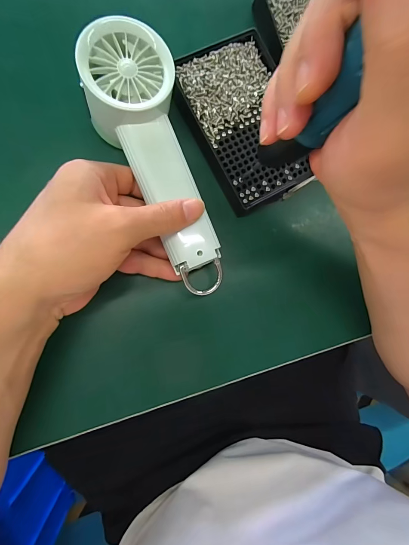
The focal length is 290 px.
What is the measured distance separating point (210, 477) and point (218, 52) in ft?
1.342

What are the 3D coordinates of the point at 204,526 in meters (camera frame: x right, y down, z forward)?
(0.000, 0.228, 0.254)

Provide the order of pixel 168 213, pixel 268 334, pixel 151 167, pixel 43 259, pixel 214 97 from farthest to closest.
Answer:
pixel 268 334 → pixel 214 97 → pixel 151 167 → pixel 168 213 → pixel 43 259

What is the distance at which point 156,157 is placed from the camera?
8.30 inches

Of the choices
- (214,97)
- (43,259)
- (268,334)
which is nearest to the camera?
(43,259)

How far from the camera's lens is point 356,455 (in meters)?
0.287

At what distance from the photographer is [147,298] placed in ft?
0.830

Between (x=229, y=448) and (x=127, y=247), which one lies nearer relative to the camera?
(x=127, y=247)

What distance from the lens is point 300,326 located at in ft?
0.900

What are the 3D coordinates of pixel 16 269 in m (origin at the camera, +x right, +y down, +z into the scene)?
(-0.097, -0.002, 0.150)

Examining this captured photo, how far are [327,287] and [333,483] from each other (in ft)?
0.613

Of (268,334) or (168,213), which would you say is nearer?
(168,213)

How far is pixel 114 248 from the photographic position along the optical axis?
161mm

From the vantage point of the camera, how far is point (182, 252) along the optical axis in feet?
0.688

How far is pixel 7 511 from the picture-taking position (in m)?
0.633

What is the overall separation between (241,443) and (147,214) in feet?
1.033

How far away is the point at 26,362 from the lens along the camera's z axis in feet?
0.597

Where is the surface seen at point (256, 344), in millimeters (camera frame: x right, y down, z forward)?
(51, 70, 275)

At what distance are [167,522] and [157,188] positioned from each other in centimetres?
29.2

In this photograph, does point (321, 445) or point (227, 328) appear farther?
point (321, 445)

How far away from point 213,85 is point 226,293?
0.604 feet

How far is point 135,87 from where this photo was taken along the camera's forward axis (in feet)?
0.648

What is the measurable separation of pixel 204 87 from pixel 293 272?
0.182 meters
